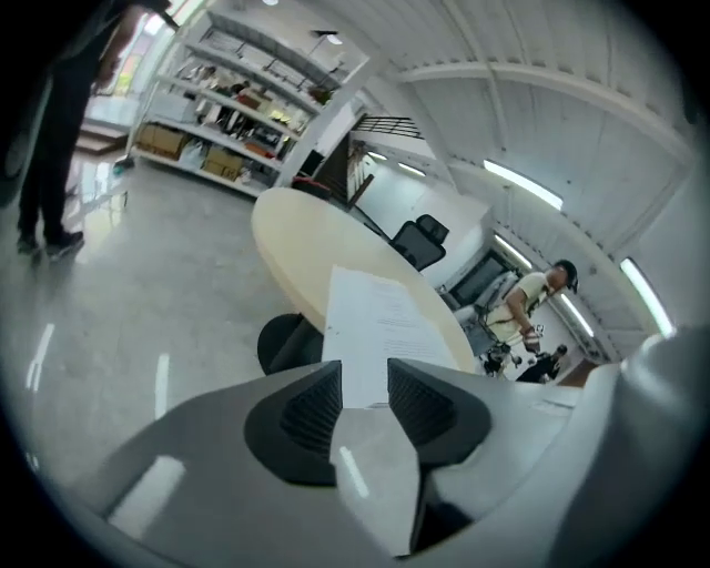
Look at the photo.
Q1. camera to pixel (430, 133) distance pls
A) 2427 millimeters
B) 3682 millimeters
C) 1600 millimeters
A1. A

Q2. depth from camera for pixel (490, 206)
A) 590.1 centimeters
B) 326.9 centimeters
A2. B

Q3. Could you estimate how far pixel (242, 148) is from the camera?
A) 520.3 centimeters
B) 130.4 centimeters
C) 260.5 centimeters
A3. B

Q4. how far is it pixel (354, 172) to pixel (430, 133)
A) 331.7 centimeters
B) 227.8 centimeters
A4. A

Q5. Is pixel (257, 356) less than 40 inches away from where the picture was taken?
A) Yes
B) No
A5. A

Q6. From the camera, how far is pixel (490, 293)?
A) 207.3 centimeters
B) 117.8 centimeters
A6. B

